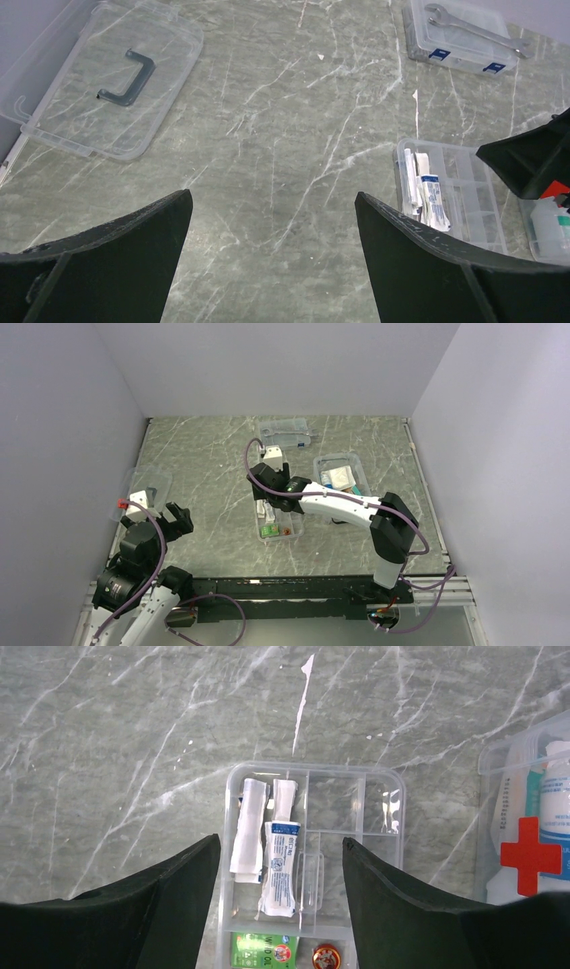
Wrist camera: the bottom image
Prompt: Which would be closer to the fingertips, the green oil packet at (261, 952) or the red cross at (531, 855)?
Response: The green oil packet

